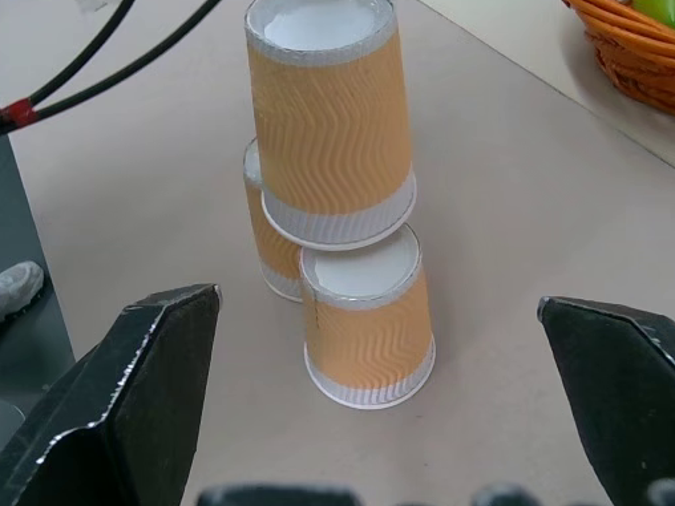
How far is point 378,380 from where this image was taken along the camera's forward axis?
0.25 m

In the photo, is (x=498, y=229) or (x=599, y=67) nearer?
(x=498, y=229)

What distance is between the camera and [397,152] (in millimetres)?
195

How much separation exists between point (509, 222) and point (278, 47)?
0.22 meters

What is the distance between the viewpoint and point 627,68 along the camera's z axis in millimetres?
368

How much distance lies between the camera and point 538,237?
32.7cm

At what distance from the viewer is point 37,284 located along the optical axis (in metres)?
1.29

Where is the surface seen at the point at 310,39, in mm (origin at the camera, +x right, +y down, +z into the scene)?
(-8, -67, 167)

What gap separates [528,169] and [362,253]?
0.654ft

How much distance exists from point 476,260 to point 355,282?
0.13 meters

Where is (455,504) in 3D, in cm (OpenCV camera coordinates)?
(5.5, 11.6, 23.7)

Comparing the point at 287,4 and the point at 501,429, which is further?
the point at 501,429

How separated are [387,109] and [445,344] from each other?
151mm

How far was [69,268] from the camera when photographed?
0.35 m

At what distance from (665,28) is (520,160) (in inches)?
4.41

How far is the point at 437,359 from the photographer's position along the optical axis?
0.925ft

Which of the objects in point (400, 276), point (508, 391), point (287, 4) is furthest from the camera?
point (508, 391)

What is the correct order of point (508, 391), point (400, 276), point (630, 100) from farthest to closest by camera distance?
point (630, 100)
point (508, 391)
point (400, 276)

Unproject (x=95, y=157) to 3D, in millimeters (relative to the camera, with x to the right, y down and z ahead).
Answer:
(-194, -77, 426)

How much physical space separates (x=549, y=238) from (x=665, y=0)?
20.2cm

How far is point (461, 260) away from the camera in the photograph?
32.1 centimetres

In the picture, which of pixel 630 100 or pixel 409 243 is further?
pixel 630 100

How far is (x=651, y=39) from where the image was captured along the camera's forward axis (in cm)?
32.1
